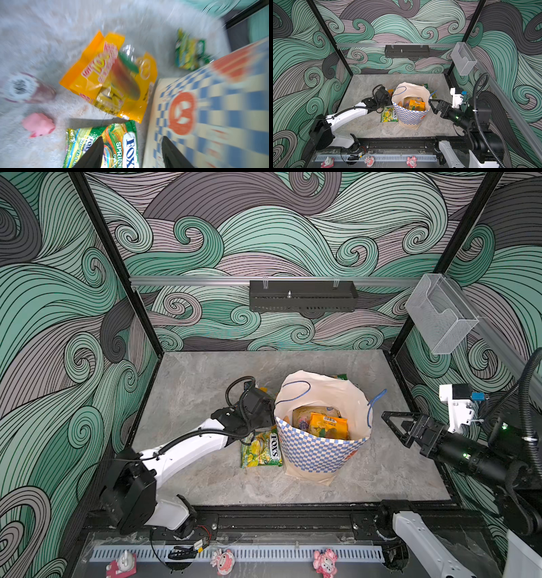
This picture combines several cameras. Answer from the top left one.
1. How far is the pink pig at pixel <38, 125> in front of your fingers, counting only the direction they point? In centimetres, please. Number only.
5.4
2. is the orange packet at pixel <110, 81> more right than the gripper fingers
No.
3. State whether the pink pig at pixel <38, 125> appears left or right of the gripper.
left
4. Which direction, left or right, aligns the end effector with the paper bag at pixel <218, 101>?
right
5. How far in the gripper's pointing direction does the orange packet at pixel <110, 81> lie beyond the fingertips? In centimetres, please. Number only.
9.3
